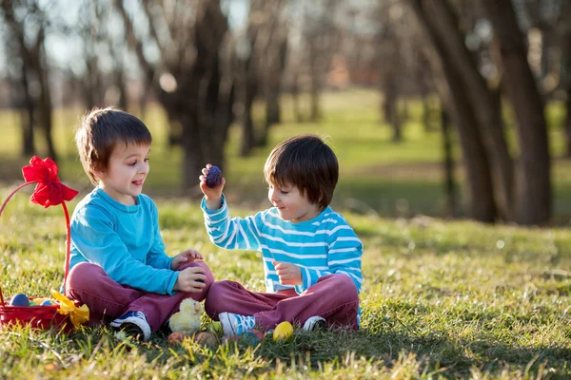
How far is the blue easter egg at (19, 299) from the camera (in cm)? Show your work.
Edges: (9, 301), (29, 301)
Real size ≈ 9.1 cm
Apparent size = 29 - 9 = 20 px
Focal length ≈ 710 px
Distance from the camera = focal length × real size / apparent size = 710 × 9.1 / 20 = 323.1 cm
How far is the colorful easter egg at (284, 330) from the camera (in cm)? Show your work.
Edges: (273, 331), (293, 331)
Real size ≈ 9.2 cm
Apparent size = 293 - 273 = 20 px
Distance from the camera = focal length × real size / apparent size = 710 × 9.2 / 20 = 326.6 cm
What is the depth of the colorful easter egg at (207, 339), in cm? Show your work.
Edges: (194, 336), (217, 340)
Real size ≈ 10.3 cm
Apparent size = √((217 - 194)² + (340 - 336)²) = 23 px
Distance from the camera = focal length × real size / apparent size = 710 × 10.3 / 23 = 318.0 cm
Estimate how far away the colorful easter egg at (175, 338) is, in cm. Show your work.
Edges: (167, 337), (185, 337)
Real size ≈ 7.9 cm
Apparent size = 185 - 167 = 18 px
Distance from the camera = focal length × real size / apparent size = 710 × 7.9 / 18 = 311.6 cm
